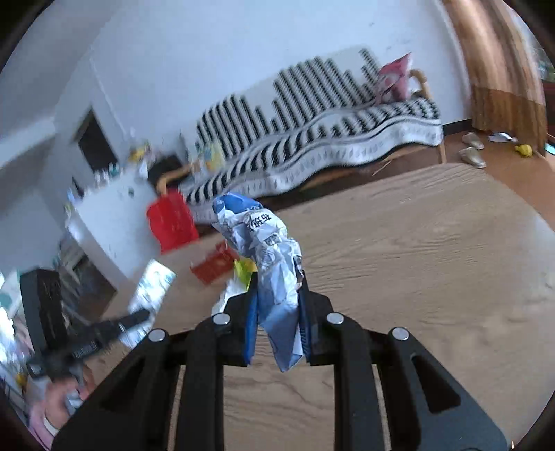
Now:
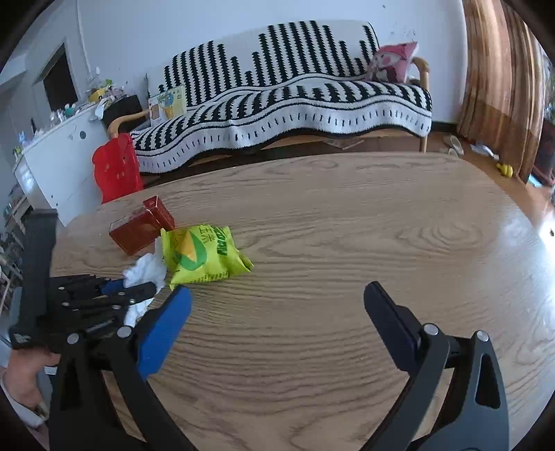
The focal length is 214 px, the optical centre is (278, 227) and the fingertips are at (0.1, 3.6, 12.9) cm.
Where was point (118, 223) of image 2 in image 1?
[197, 261]
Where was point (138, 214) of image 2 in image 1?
[213, 254]
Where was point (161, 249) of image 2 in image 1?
[236, 273]
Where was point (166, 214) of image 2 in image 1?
[233, 252]
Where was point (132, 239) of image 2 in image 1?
[209, 272]
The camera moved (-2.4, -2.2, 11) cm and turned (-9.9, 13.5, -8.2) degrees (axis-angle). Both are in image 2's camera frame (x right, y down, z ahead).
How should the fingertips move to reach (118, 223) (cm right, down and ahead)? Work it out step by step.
Same point in image 1: (197, 261)
Lens distortion: too large to triangulate
Depth by eye ~ 23.6 cm
Right of the camera ~ -22.2 cm
Down from the camera ~ -0.6 cm
Offset = (right, down, depth) - fingertips = (-22.2, -0.6, 23.6) - (0.1, 3.6, 12.9) = (-22.3, -4.2, 10.7) cm
Between the fingers? no
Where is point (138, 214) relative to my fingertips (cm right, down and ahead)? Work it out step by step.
Same point in image 1: (213, 254)
Lens distortion: too large to triangulate
Depth by eye ~ 23.7 cm
Right of the camera ~ -18.4 cm
Down from the camera ~ -1.7 cm
Offset = (right, down, depth) - fingertips = (-18.4, -1.7, 23.7) - (0.1, 3.6, 12.9) = (-18.5, -5.3, 10.8) cm
Between the fingers? no
